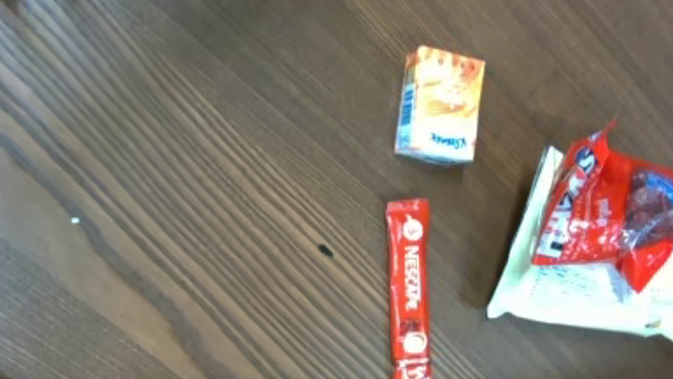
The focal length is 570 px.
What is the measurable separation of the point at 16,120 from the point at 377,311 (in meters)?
0.272

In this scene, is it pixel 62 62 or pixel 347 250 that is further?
pixel 347 250

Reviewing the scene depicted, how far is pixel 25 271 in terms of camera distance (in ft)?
1.109

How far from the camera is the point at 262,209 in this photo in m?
0.390

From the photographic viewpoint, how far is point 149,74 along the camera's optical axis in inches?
14.50

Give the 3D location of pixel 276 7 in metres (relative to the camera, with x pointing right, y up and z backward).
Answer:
(-0.042, 0.123, -0.399)

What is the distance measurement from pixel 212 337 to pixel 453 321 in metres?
0.184

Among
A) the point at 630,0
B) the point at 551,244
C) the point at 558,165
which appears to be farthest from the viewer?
the point at 630,0

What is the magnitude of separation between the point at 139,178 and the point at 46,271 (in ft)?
0.268

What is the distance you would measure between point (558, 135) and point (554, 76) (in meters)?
0.048

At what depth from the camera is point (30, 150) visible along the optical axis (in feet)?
1.122

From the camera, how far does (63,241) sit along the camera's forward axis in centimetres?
34.6

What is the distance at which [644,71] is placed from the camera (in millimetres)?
508

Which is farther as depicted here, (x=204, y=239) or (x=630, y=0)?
(x=630, y=0)

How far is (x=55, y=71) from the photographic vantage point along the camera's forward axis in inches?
13.75

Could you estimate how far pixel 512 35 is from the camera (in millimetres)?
463

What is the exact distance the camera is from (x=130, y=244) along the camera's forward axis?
36.0 cm

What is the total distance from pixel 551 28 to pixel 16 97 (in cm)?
39.7

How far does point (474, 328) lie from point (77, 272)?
29.3 cm

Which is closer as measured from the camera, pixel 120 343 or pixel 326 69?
pixel 120 343

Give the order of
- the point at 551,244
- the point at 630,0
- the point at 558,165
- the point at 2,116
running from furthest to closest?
the point at 630,0
the point at 558,165
the point at 551,244
the point at 2,116

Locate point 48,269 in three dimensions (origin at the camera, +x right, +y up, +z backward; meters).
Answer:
(-0.180, -0.050, -0.342)

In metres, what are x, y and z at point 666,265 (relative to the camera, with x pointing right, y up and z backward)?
(0.260, -0.061, -0.456)
